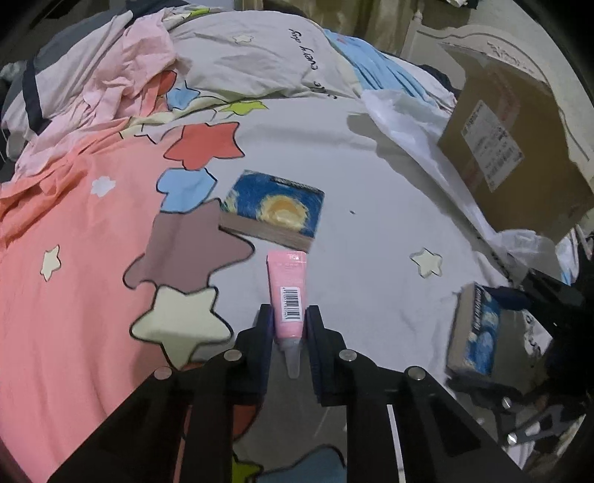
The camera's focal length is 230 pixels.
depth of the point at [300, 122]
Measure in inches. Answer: around 10.0 inches
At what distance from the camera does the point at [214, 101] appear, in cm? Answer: around 26.3 centimeters
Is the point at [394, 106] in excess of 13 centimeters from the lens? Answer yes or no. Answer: yes
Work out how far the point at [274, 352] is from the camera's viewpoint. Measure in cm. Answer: around 11.6 centimeters
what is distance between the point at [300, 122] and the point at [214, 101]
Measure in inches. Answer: around 5.3 inches
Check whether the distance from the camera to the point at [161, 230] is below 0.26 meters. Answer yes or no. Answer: yes
